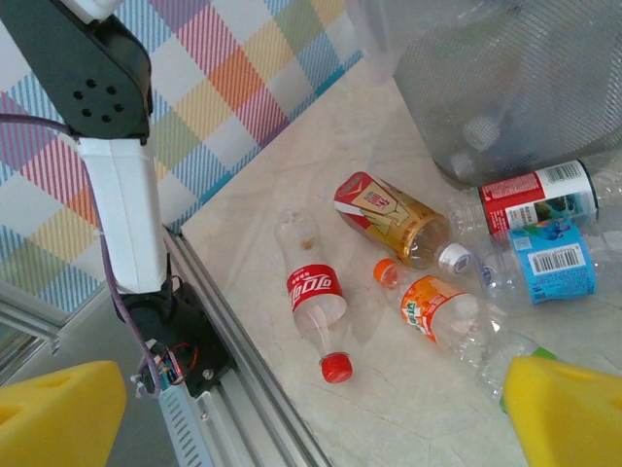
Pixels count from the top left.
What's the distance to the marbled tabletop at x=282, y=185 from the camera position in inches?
26.4 in

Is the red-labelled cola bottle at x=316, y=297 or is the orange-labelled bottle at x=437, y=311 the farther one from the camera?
the red-labelled cola bottle

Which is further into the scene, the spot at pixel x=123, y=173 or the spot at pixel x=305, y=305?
the spot at pixel x=305, y=305

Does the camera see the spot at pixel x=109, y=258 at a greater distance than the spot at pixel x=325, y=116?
no

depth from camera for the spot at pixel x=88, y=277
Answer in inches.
29.9 in

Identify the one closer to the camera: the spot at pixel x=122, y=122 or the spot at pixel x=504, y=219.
the spot at pixel x=122, y=122

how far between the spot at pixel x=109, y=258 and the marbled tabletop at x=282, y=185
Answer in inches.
13.2 in

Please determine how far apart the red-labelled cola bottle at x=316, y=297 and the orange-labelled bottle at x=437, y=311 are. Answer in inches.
5.2 in

